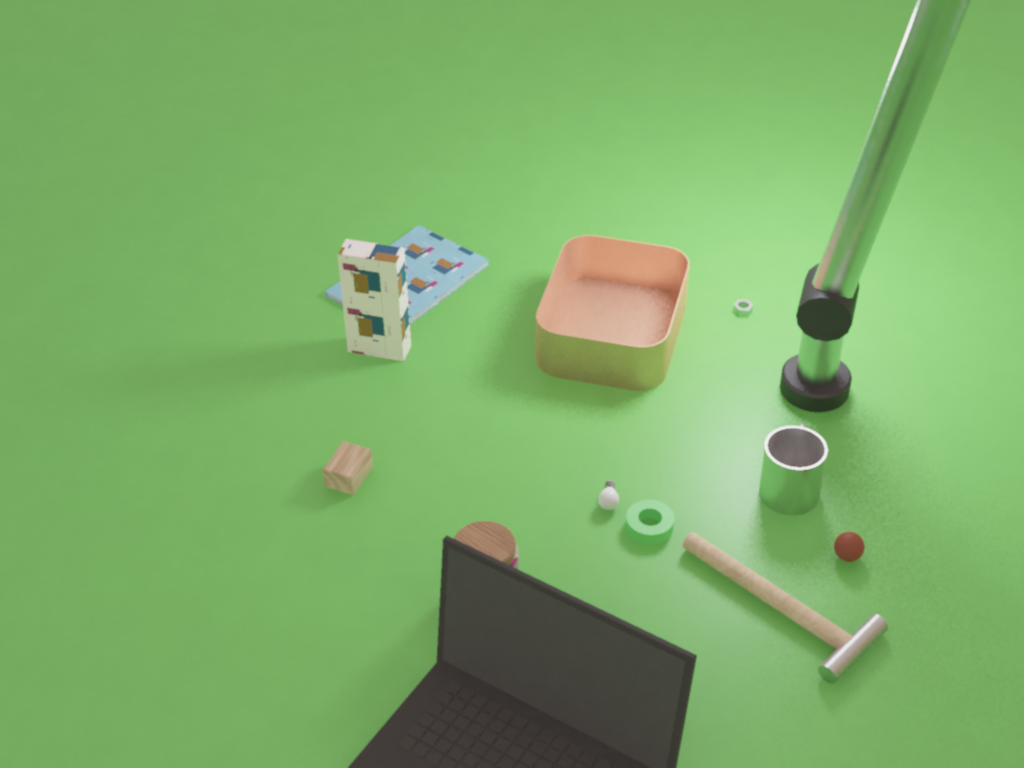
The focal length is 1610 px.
Between the ball at (849, 546) and the nut at (743, 308), which is at greater depth?
Answer:
the nut
Between the spot at pixel (468, 255) and the bulb at (609, 496), which is at greater depth?
Answer:
the spot at pixel (468, 255)
Between the spot at pixel (133, 655) and the spot at pixel (917, 382), which is at greater depth?
Answer:
the spot at pixel (917, 382)
Between the spot at pixel (635, 635) and the spot at pixel (244, 477), which is at greater depth?
Answer:
the spot at pixel (244, 477)
What distance is the spot at pixel (865, 285) from the camera at?
Answer:
approximately 8.3 feet
From where this photo was taken, how far away is the spot at pixel (795, 364)?
Answer:
approximately 7.7 feet
Please estimate how far the spot at pixel (865, 285) lies from the spot at pixel (244, 477).
Answer:
approximately 3.3 feet
